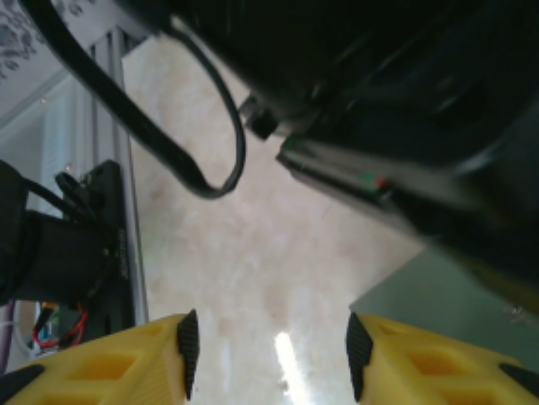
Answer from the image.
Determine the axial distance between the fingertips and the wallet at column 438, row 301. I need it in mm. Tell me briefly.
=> 57 mm forward.
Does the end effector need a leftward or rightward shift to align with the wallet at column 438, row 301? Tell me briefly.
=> For the wallet at column 438, row 301, it's right.
